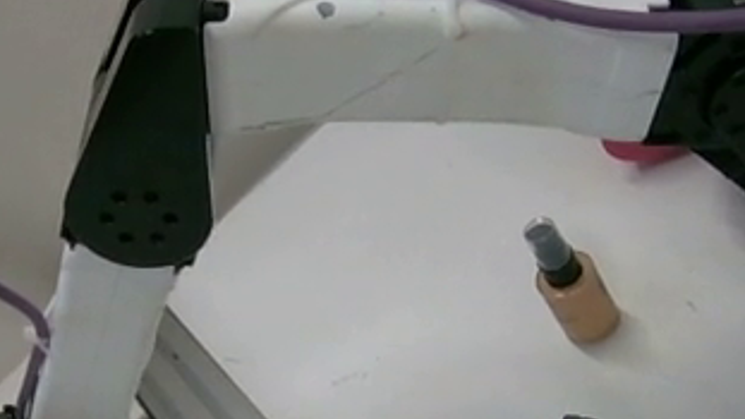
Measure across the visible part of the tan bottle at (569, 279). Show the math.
Actual size ≈ 3.6 cm
Edges: (540, 294), (596, 266)
Size in the image = √((596 - 540)² + (294 - 266)²) = 63 px
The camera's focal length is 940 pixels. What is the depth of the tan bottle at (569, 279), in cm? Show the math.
Depth = focal length · actual size / size in the image = 940 · 3.6 / 63 = 53.7 cm
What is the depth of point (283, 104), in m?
0.369
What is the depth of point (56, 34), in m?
0.787
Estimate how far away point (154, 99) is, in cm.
35.4
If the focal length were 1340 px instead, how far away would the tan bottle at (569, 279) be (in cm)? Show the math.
Depth = focal length · actual size / size in the image = 1340 · 3.6 / 63 = 76.6 cm
